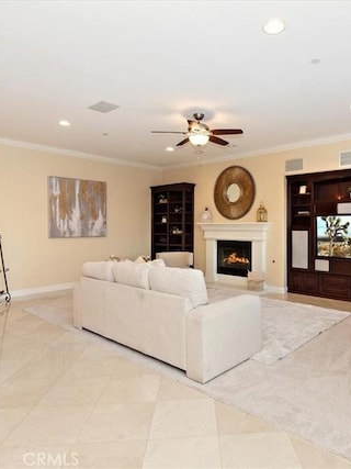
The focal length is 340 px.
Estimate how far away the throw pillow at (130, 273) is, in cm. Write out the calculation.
Edge pixels: (112, 271), (148, 277)
True size: about 38.9 cm
Size in the image = sqrt((148 - 112)^2 + (277 - 271)^2) = 36 px
Distance from the camera = focal length * true size / size in the image = 340 * 38.9 / 36 = 367.4 cm
